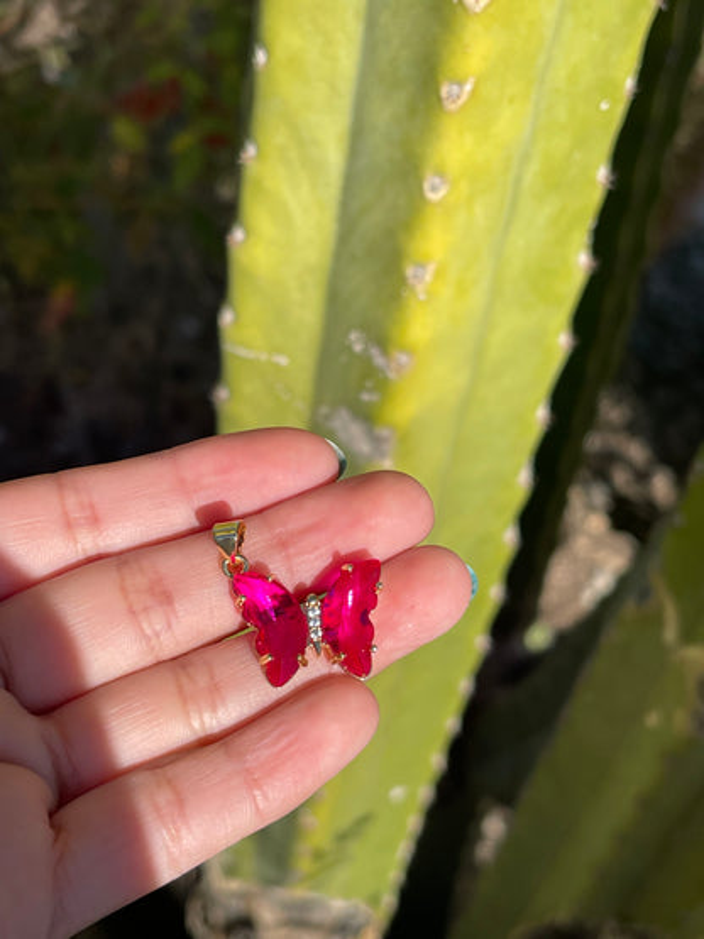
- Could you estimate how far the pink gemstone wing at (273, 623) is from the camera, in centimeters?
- 22.5 centimeters
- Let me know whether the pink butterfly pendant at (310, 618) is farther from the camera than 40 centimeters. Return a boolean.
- False
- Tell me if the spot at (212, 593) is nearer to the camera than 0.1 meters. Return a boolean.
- False
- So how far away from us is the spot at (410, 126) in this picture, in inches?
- 7.9 inches
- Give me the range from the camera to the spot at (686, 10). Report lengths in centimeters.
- 27.2 centimeters
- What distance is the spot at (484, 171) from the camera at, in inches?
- 8.0 inches
